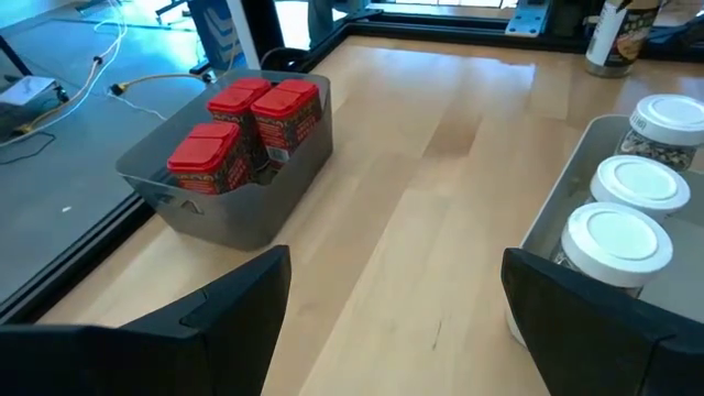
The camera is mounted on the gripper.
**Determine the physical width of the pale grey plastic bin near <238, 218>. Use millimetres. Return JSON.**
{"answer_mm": 217}

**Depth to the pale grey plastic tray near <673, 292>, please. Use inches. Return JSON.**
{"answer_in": 10.4}

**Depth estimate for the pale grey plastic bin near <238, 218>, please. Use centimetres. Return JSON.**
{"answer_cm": 29.9}

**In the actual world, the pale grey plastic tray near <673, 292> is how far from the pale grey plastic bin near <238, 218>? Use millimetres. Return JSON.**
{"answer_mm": 344}

